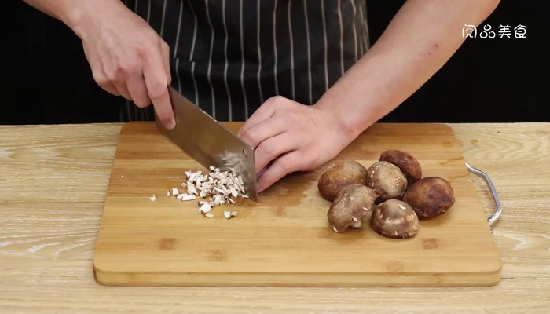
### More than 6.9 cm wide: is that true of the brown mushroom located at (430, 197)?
No.

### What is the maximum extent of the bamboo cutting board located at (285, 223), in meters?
0.369 m.

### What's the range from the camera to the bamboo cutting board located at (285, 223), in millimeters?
1125 mm.

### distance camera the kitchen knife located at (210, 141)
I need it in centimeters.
119.8 cm.

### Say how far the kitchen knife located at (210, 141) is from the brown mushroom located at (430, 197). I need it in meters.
0.237 m.

